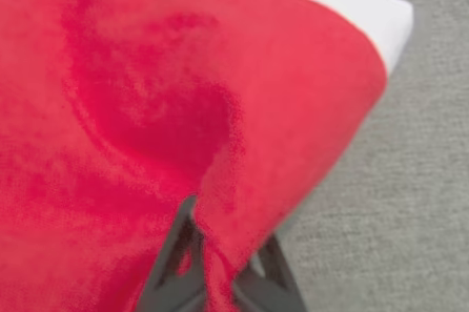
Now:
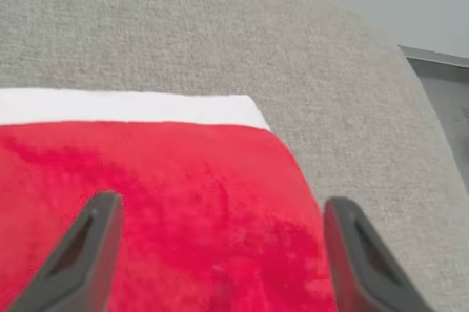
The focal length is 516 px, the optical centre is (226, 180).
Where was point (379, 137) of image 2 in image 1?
out of view
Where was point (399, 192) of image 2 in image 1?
out of view
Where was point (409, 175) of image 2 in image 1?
out of view
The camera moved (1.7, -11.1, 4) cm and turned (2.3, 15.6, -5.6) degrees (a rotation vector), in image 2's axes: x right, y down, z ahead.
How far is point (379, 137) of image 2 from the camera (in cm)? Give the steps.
Same point in image 1: out of view, so can't triangulate
Estimated depth: about 23.4 cm
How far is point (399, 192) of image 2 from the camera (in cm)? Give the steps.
Same point in image 1: out of view, so can't triangulate
Estimated depth: about 22.3 cm
